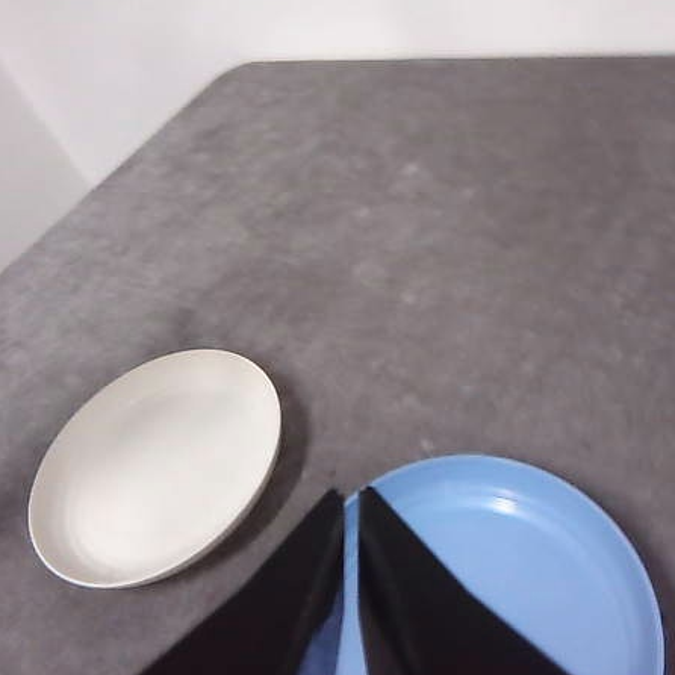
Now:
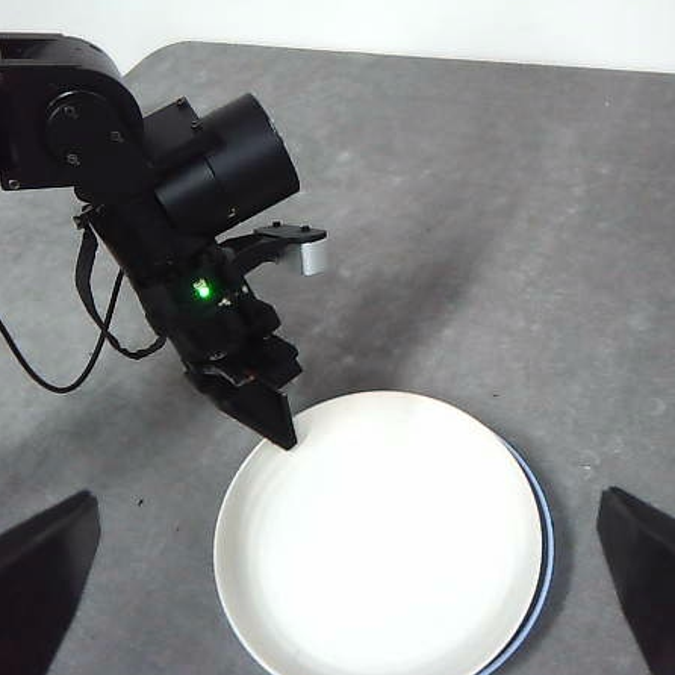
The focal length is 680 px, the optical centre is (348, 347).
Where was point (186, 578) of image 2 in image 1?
hidden
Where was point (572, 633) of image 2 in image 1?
out of view
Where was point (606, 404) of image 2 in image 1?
out of view
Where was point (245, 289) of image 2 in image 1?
moved
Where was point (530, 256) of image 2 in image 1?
[628, 274]
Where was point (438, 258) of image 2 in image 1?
[516, 279]
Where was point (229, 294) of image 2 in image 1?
moved
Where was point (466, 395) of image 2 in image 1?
[551, 444]
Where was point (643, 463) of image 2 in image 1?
out of view
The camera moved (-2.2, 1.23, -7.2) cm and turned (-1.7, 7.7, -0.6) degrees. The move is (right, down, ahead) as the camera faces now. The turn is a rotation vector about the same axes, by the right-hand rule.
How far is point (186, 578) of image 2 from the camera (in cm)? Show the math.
In image 1: hidden, so can't triangulate
Estimated depth ≈ 47.2 cm
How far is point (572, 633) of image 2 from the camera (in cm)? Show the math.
In image 1: out of view, so can't triangulate
Estimated depth ≈ 40.0 cm
